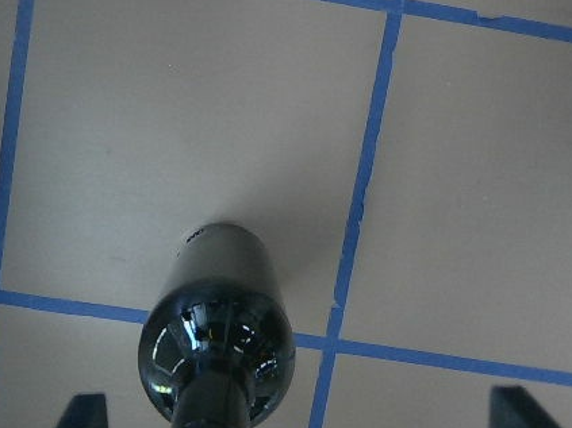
In gripper-forward terms, how far away is the bottle at pixel x=215, y=342 from the tips in millimetres? Leave out the unit.
103

